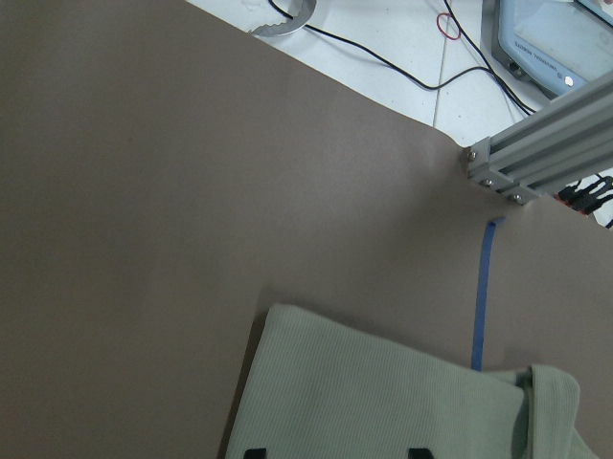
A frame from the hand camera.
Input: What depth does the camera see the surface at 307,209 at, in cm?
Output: 30.2 cm.
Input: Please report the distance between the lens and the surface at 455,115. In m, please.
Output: 0.556 m.
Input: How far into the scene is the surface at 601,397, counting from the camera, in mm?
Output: 380 mm.
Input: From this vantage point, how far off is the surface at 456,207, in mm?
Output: 361 mm.
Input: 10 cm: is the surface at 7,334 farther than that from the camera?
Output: Yes.
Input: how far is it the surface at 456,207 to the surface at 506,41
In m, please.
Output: 0.368 m.
